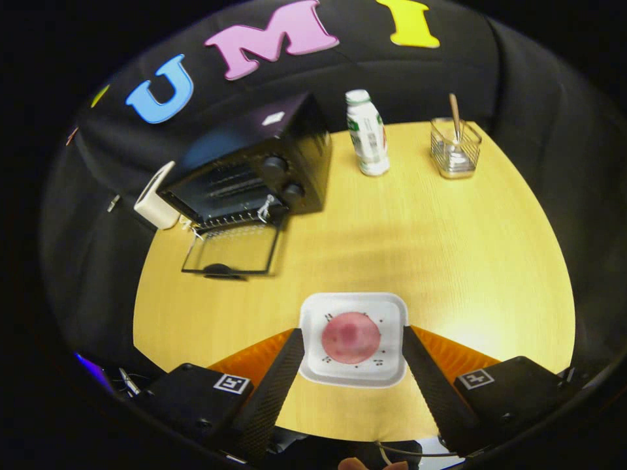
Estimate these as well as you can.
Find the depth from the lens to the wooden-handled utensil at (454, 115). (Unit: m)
0.272 m
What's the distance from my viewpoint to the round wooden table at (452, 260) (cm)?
26.1 cm
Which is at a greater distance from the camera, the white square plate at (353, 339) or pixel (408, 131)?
pixel (408, 131)
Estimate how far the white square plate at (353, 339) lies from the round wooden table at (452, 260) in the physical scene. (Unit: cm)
19.1 cm
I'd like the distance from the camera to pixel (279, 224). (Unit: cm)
38.9 cm
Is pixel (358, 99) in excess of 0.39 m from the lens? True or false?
false
